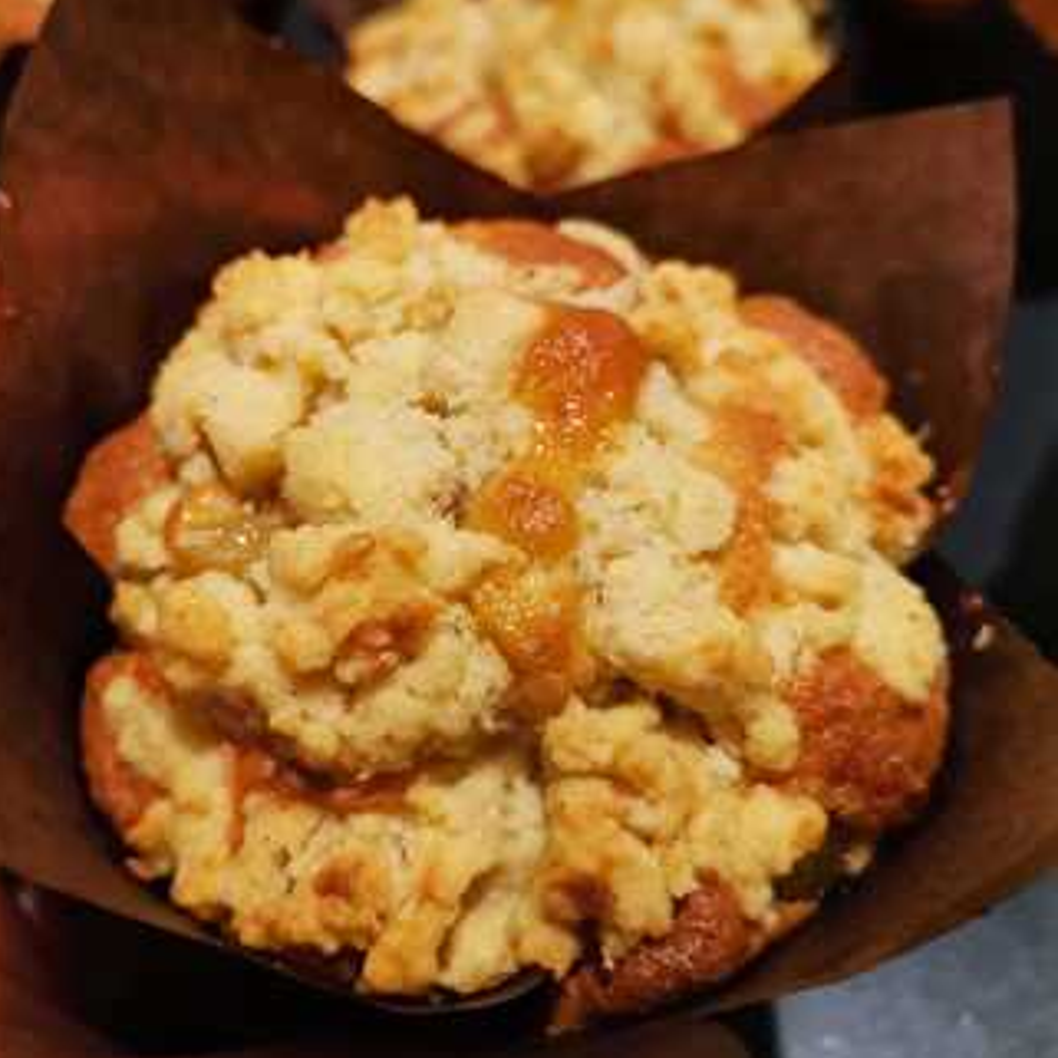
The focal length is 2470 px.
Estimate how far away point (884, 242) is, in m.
0.268
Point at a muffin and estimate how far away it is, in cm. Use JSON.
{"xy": [509, 614], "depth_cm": 22.8}
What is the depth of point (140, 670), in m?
0.245
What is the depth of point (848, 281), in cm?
27.1
